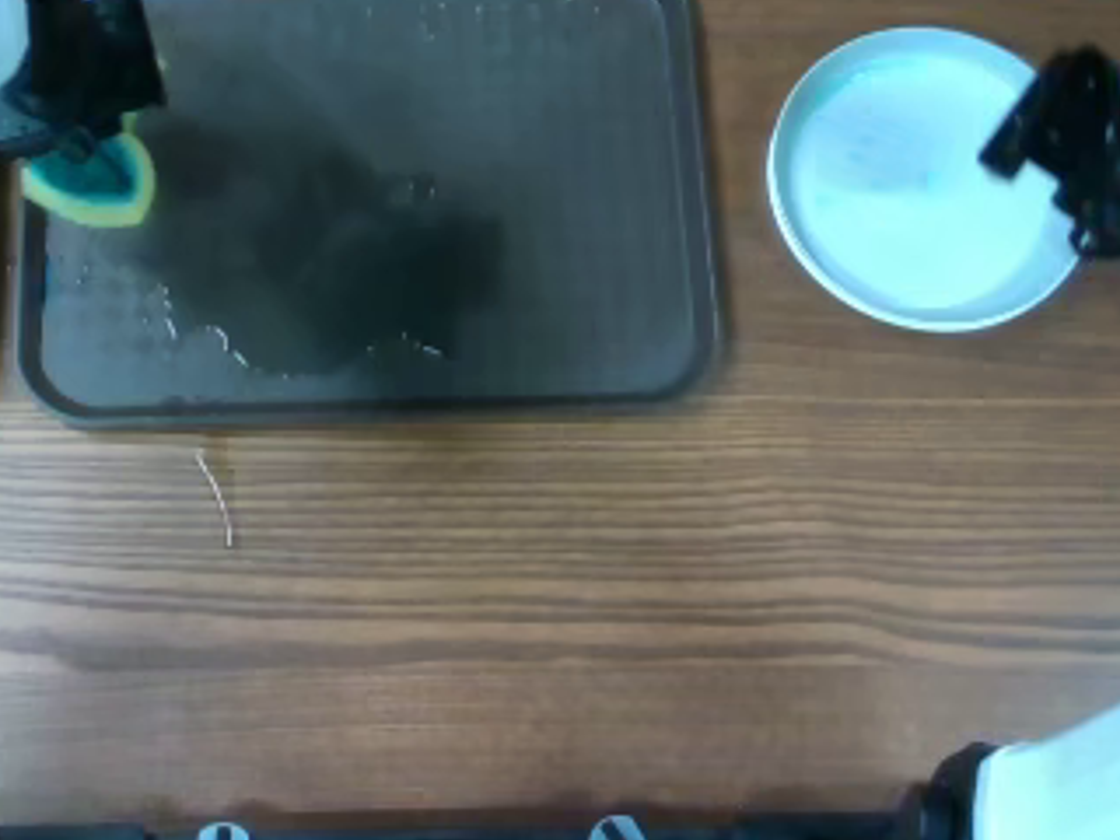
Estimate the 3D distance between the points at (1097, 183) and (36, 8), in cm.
48.2
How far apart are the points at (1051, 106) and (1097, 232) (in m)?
0.07
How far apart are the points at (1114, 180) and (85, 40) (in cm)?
47.0
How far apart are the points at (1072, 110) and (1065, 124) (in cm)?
0.8
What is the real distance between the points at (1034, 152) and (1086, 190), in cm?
3.0
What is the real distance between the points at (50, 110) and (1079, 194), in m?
0.48
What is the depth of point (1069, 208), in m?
0.76
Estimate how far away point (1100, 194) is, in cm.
73.8
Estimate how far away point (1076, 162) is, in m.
0.75
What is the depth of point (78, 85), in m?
0.75
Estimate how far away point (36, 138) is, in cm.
78.3
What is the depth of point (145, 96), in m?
0.78
